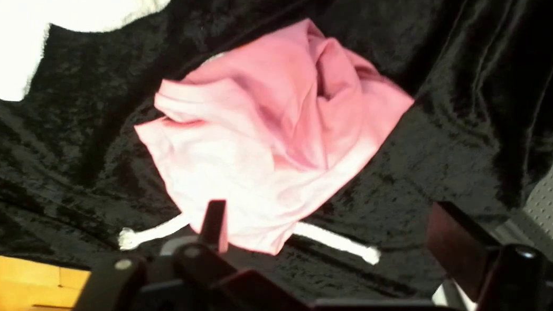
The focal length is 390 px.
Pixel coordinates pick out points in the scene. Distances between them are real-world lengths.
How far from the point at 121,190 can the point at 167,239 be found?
0.077 m

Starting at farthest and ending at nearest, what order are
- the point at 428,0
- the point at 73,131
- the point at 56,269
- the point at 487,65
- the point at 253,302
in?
the point at 56,269 → the point at 73,131 → the point at 487,65 → the point at 428,0 → the point at 253,302

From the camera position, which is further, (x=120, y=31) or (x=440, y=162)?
(x=440, y=162)

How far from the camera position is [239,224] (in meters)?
0.365

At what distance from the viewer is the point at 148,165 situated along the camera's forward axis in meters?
0.374

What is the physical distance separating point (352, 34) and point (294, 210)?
0.151 metres

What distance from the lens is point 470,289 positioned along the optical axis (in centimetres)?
13.3

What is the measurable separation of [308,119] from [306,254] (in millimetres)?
202

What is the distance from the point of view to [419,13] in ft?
0.988

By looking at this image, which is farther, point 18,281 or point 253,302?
point 18,281

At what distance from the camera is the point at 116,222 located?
0.408m

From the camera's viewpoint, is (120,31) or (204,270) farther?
(120,31)

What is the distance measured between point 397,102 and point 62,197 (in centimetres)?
33.7

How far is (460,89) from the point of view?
1.085 ft

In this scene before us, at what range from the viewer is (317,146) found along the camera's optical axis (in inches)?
11.64

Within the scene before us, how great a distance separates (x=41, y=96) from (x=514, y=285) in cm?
36.9

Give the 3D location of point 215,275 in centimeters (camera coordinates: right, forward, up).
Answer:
(-1.6, 10.3, -3.2)

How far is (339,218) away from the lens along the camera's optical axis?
41.1 centimetres

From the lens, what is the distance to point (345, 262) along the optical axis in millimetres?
447

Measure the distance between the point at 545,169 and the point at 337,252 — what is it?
0.704ft

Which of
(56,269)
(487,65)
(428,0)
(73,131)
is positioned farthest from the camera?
(56,269)

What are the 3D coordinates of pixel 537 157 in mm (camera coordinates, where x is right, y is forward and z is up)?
(229, 353, -2)

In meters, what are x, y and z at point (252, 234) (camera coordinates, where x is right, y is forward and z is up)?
(-0.024, 0.382, -0.079)
